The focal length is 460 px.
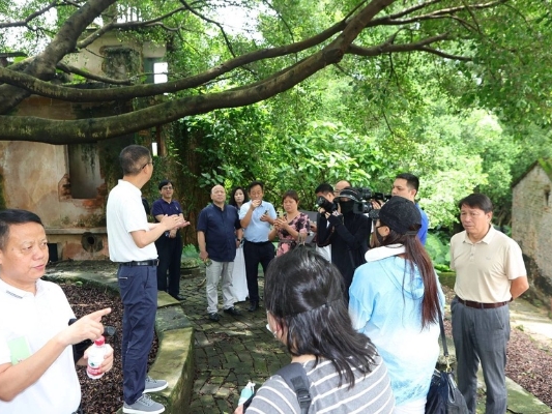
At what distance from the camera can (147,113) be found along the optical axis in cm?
413

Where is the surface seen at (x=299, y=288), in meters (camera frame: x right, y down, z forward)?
(0.08, 0.27, 1.54)

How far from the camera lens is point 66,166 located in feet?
31.4

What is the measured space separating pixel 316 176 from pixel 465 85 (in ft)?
12.8

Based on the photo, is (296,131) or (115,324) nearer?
(115,324)

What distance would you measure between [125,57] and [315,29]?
13.2ft

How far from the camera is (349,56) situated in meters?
9.26

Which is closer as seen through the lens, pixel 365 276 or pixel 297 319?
pixel 297 319

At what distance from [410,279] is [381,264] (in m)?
0.16

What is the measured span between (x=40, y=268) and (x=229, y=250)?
417 centimetres

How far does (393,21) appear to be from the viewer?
656 cm

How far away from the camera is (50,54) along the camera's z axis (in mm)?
5189

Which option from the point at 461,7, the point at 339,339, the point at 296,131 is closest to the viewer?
the point at 339,339

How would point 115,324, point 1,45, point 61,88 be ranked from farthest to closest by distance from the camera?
1. point 1,45
2. point 115,324
3. point 61,88

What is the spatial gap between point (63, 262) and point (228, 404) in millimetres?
6572

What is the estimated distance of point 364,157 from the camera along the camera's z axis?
12052 mm

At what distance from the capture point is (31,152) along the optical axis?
31.0 feet

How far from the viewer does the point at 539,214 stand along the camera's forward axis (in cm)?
1281

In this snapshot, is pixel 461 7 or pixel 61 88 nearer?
pixel 61 88

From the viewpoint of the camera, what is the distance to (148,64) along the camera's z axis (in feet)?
43.1

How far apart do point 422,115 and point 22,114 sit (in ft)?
28.4

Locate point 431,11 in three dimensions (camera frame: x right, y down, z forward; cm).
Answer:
(262, -329, 773)

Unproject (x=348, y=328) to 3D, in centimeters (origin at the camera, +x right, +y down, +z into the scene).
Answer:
(25, 41, 156)
